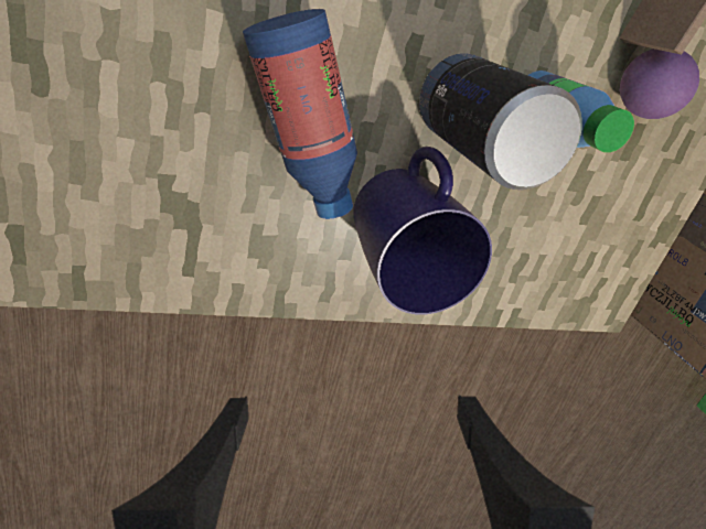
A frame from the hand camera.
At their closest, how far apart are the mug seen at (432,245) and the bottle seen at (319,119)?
~0.009 m
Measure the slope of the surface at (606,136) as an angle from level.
~0 degrees
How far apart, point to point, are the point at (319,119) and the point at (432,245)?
~0.165 m
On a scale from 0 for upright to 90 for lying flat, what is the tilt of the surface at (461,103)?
~0 degrees
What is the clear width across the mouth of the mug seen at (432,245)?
~0.086 m
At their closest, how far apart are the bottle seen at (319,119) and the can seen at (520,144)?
~0.062 m
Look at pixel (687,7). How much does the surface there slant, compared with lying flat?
~90 degrees
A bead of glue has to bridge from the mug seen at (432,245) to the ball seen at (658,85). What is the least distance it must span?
~0.170 m
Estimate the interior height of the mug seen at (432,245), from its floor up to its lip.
~0.096 m
